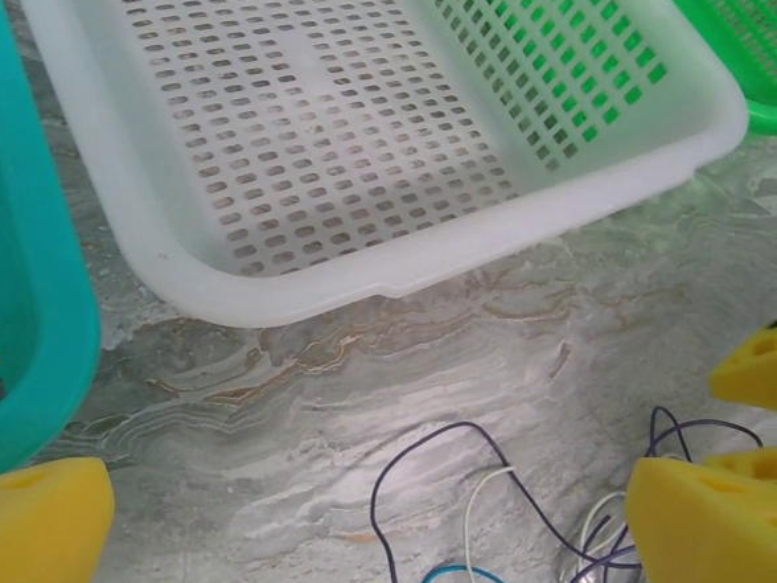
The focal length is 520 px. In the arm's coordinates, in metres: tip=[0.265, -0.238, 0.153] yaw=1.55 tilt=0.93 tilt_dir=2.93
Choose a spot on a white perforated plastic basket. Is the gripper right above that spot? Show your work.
White perforated plastic basket: pixel (305, 146)
Where the gripper would land: (286, 522)
Offset right in the image ≈ -0.003 m
Offset up in the image ≈ 0.186 m
Image right, in the arm's axes = (cos(yaw), sin(yaw)) = (cos(1.55), sin(1.55)) = (0.021, 1.000)
Image up, in the arm's axes = (-sin(yaw), cos(yaw)) = (-1.000, 0.021)
Move = offset right · image right + offset up · image up = -0.003 · (0.021, 1.000) + 0.186 · (-1.000, 0.021) = (-0.186, 0.001) m
Target = tip + move = (0.265, -0.238) + (-0.186, 0.001) = (0.079, -0.237) m
Length of the move = √((-0.186)² + 0.001²) = 0.186 m
Lined up (within 0.02 m)? 0.186 ≥ 0.02, so no
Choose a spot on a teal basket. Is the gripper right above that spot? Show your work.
Teal basket: pixel (15, 311)
Where the gripper would land: (286, 522)
Offset right in the image ≈ -0.119 m
Offset up in the image ≈ 0.079 m
Image right, in the arm's axes = (cos(yaw), sin(yaw)) = (cos(1.55), sin(1.55)) = (0.021, 1.000)
Image up, in the arm's axes = (-sin(yaw), cos(yaw)) = (-1.000, 0.021)
Move = offset right · image right + offset up · image up = -0.119 · (0.021, 1.000) + 0.079 · (-1.000, 0.021) = (-0.081, -0.117) m
Target = tip + move = (0.265, -0.238) + (-0.081, -0.117) = (0.184, -0.355) m
Length of the move = √((-0.081)² + (-0.117)²) = 0.142 m
Lined up (within 0.02 m)? 0.142 ≥ 0.02, so no
